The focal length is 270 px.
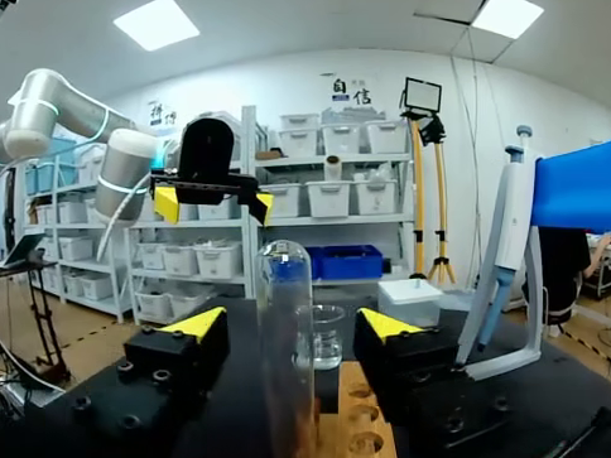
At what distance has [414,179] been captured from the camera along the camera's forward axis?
164.7cm

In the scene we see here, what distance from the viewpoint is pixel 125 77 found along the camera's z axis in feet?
7.20

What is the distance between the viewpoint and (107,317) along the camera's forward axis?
2.08 m

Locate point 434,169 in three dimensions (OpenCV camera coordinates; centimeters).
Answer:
(115.9, -51.5, 213.9)

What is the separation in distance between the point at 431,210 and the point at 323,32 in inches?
74.04

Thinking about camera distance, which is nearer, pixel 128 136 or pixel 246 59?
pixel 128 136

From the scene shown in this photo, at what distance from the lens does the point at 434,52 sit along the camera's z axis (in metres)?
2.09

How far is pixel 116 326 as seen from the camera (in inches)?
75.58

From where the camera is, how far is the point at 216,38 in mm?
1910

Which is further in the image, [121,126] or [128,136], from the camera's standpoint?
[121,126]

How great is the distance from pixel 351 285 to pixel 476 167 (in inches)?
64.80

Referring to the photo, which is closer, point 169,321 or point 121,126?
point 121,126

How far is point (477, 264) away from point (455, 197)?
69.0 centimetres

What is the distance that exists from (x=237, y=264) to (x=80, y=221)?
2121 millimetres

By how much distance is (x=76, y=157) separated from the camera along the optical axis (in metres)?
2.42

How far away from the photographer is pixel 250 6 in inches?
60.57

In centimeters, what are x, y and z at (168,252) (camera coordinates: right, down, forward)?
(-105.7, 19.6, 187.0)
